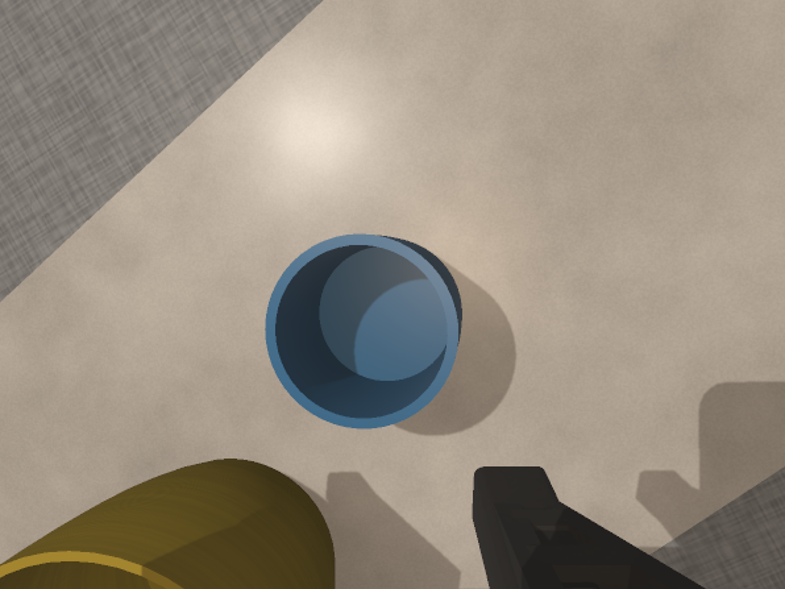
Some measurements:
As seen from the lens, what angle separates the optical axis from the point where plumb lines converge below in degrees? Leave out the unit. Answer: 9
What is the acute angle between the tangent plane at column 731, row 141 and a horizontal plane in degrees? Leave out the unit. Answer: 0
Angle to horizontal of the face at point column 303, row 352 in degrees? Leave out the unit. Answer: 90
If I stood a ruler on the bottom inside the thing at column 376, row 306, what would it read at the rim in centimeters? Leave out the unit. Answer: 5
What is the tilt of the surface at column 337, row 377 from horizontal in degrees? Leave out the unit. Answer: 89
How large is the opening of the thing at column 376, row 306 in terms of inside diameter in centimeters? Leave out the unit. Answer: 5
